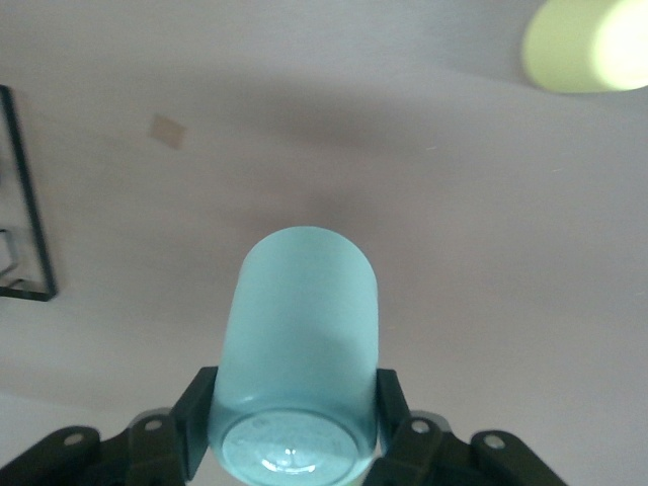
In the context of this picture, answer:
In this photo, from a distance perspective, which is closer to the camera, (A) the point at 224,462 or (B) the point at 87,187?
(A) the point at 224,462

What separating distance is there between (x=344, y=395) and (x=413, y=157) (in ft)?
0.895

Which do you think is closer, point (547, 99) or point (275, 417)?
point (275, 417)

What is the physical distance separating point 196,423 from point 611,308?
1.457 feet

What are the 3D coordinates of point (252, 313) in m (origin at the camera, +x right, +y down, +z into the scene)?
(-0.028, 0.026, 0.147)

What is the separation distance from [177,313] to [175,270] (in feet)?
0.188

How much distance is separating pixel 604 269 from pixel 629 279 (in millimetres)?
30

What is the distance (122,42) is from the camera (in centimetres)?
32.1

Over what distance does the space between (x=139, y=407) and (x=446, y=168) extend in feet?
1.614

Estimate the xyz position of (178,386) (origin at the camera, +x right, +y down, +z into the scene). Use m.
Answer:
(-0.190, 0.182, 0.501)

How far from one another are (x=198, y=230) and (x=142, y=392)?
0.262m

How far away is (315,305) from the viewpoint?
14.3cm

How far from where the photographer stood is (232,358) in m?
0.135

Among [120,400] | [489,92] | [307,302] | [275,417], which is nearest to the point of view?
[275,417]

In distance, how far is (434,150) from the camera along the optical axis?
0.347 meters

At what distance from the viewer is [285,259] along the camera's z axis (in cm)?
16.6

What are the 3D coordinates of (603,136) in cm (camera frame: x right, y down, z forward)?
(23.8, -9.3, 33.3)

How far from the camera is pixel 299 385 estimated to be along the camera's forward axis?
0.116 m

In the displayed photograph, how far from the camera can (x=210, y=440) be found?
125mm

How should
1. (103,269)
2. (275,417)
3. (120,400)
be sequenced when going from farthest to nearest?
(120,400) → (103,269) → (275,417)

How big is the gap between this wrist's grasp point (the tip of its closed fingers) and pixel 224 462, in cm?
4.5

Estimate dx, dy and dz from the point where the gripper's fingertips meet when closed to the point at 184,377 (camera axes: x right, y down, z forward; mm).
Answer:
(-168, 108, 329)

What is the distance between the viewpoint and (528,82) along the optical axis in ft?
1.045

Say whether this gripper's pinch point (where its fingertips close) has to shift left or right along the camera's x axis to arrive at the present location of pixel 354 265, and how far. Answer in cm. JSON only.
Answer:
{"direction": "right", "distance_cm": 2.3}

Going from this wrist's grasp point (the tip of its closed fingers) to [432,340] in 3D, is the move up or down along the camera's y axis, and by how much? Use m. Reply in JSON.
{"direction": "down", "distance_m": 0.049}

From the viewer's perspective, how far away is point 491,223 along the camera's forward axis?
1.229 ft

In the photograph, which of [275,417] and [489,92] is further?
[489,92]
